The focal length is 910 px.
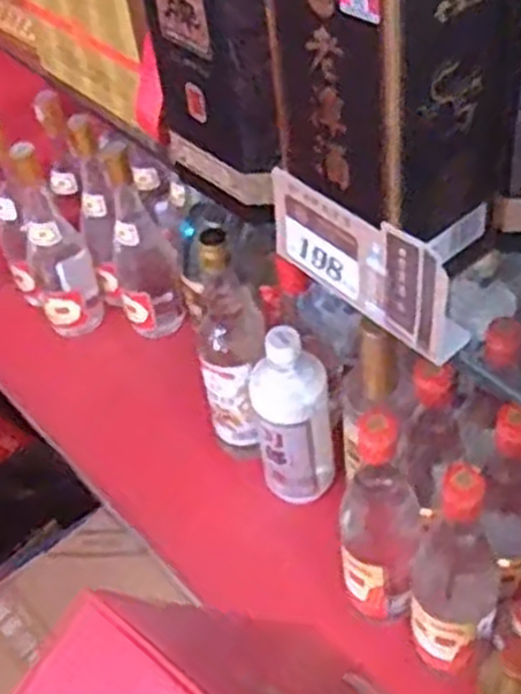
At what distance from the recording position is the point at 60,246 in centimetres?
115.0

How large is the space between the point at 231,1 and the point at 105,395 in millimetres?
784

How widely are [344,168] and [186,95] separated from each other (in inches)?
6.63

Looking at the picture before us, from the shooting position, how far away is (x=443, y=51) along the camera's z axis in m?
0.499

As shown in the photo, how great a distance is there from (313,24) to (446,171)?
0.128 m

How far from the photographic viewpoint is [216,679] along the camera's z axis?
560 mm

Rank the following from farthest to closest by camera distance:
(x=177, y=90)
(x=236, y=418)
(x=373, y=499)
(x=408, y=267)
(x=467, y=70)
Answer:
(x=236, y=418) → (x=373, y=499) → (x=177, y=90) → (x=408, y=267) → (x=467, y=70)

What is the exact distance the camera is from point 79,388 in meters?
1.271

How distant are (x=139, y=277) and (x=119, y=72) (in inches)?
16.35

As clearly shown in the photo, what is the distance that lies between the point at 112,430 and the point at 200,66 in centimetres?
73.3

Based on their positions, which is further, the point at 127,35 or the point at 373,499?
the point at 373,499

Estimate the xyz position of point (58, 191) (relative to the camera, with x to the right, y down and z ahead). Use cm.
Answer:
(-25.8, -19.9, 115.9)

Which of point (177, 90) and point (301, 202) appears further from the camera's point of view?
point (177, 90)

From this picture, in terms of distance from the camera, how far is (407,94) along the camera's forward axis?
0.499m

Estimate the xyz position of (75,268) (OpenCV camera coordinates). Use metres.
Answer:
(-0.242, -0.104, 1.195)

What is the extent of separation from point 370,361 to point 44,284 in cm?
53.3

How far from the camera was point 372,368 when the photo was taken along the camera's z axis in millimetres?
842

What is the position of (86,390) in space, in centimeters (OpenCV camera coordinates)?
(-23.8, 5.8, 126.9)

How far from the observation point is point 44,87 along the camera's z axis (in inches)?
43.80

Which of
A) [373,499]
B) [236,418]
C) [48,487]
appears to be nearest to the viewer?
[373,499]

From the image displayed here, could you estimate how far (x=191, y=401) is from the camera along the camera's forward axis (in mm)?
1237

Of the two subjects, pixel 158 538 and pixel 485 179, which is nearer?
pixel 485 179

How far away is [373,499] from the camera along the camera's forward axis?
81.8 centimetres
